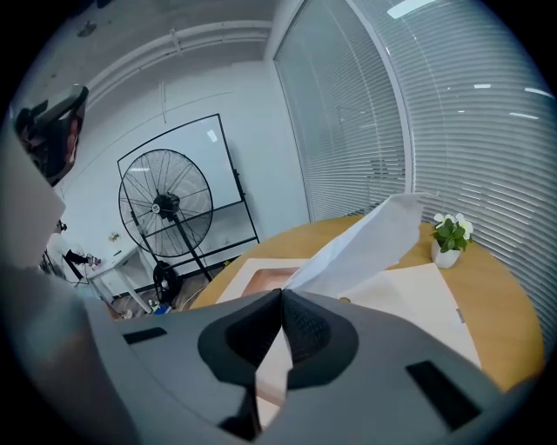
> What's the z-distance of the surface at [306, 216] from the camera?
185.3 centimeters
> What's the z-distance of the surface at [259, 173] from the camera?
162.6 centimeters
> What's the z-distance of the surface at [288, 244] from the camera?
53.5 centimeters
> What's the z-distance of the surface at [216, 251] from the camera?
145.4 centimeters
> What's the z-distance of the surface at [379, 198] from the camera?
68.5 centimeters
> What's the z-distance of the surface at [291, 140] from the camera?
143.9 centimeters
